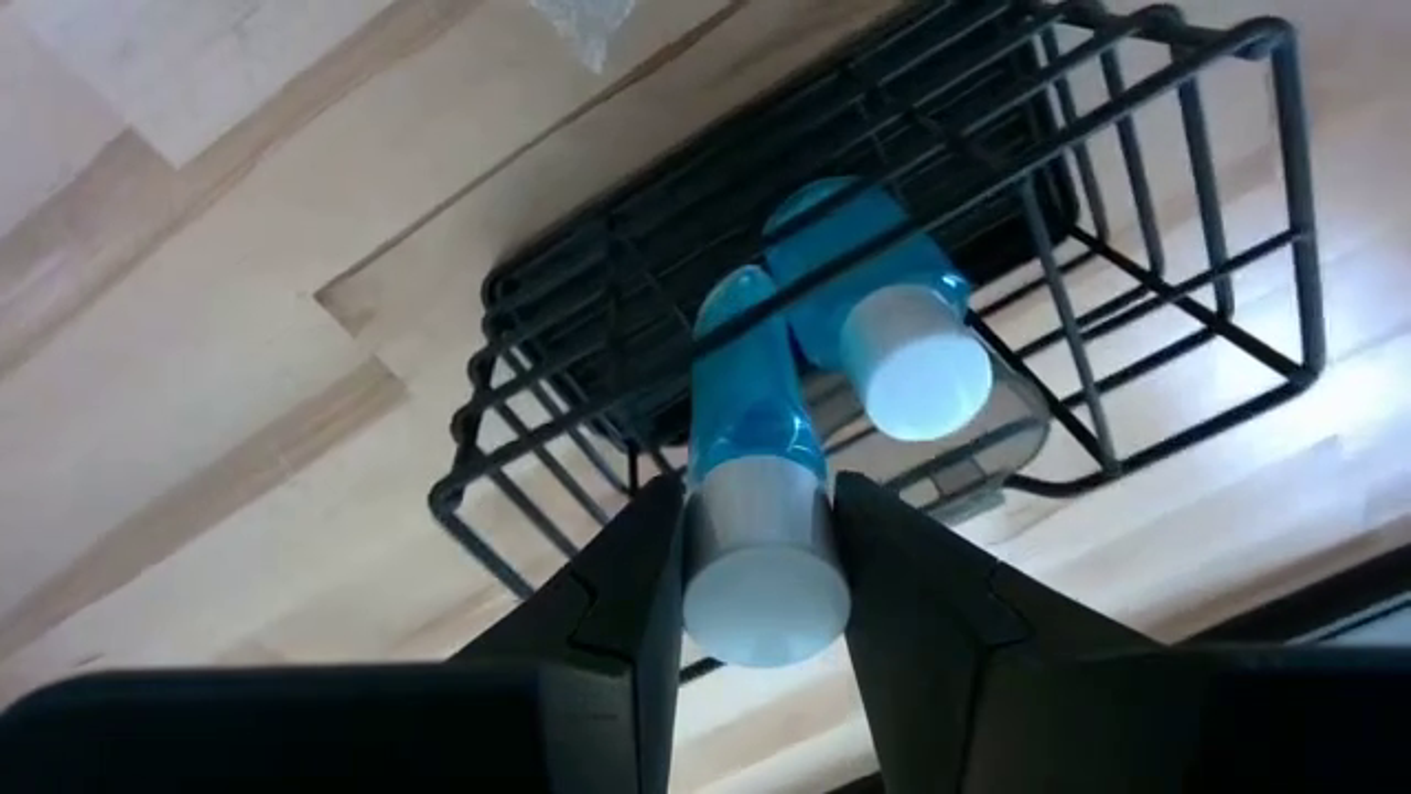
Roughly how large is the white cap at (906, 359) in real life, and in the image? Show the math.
Physical span ≈ 2.4 cm
Opposite edges: (859, 302), (962, 426)
Span in the image = √((962 − 859)² + (426 − 302)²) = 161 px
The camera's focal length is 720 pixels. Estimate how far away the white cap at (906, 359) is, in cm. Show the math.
Distance from the camera = focal length × physical span ÷ span in the image = 720 × 2.4 ÷ 161 = 10.7 cm
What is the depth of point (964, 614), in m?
0.07
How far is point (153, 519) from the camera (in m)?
0.25
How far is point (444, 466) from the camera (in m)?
0.24
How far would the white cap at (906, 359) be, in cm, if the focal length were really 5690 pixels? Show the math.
Distance from the camera = focal length × physical span ÷ span in the image = 5690 × 2.4 ÷ 161 = 84.8 cm
